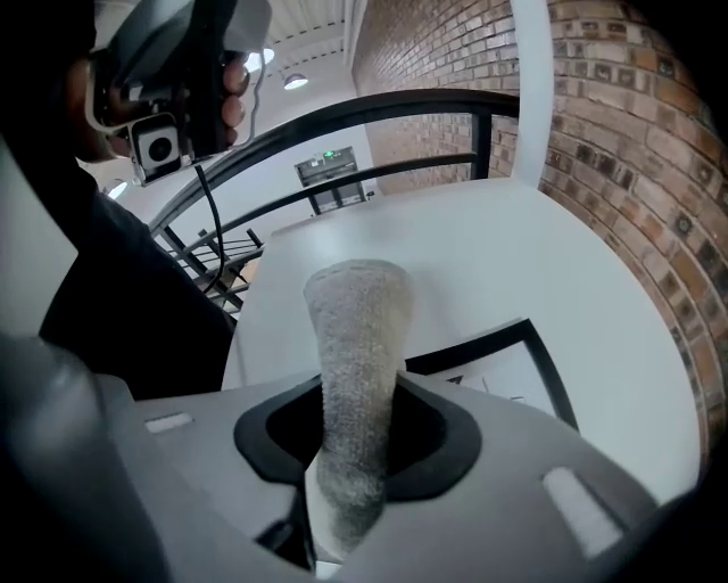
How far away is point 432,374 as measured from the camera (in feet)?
0.393

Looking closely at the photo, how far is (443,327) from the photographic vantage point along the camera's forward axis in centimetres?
14.2

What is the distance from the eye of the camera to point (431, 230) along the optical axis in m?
0.227

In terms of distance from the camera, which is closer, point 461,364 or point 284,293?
point 461,364

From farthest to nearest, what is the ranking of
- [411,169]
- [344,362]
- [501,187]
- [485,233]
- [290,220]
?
[290,220] > [411,169] > [501,187] > [485,233] > [344,362]

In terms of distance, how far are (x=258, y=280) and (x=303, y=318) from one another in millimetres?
130

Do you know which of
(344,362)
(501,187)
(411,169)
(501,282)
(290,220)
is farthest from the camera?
(290,220)

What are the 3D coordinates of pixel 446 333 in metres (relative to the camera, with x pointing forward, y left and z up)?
(0.138, -0.069, -0.039)

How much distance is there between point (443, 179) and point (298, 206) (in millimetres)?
3956

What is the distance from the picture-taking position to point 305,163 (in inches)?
144.61

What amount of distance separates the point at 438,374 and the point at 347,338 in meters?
0.085

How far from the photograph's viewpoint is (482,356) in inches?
4.61

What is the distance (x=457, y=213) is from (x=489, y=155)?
527mm

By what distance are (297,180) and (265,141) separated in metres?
4.495

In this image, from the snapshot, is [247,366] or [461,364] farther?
[247,366]

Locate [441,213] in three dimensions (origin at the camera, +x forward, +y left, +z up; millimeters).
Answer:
(250, -121, 120)

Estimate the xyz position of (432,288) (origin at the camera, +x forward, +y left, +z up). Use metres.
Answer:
(0.169, -0.068, 0.000)

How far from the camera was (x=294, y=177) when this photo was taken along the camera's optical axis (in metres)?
3.809

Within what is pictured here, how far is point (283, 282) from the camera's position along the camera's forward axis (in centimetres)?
22.9

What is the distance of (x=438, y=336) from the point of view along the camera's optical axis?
13.8cm

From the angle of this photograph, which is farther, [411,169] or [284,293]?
[411,169]

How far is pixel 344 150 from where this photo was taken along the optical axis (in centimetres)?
364.8

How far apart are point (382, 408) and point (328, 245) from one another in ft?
0.772
